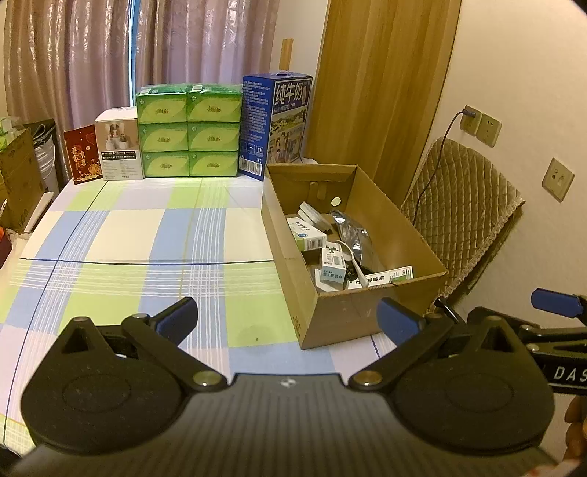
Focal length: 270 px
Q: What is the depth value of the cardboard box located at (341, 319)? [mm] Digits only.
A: 344
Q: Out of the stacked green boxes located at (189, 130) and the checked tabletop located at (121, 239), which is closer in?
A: checked tabletop
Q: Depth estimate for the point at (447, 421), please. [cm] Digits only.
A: 4.0
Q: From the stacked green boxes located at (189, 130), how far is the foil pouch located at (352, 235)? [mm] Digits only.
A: 465
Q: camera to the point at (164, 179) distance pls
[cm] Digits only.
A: 69.2
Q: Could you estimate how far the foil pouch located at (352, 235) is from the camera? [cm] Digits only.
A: 53.4
